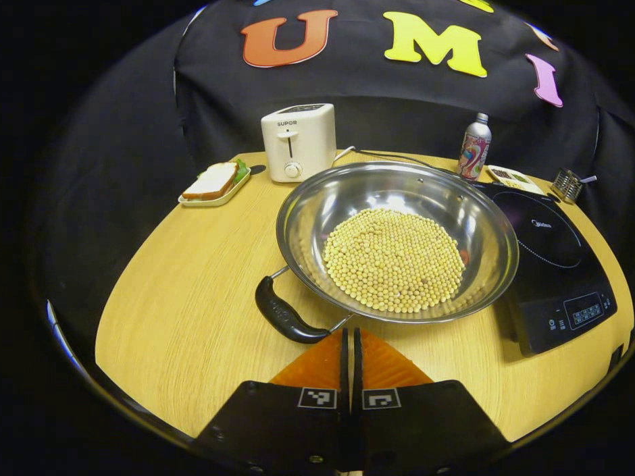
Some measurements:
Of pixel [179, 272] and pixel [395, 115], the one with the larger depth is pixel [395, 115].
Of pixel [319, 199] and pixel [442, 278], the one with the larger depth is pixel [319, 199].
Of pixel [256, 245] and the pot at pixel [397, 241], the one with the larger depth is pixel [256, 245].
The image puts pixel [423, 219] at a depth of 27 centimeters.
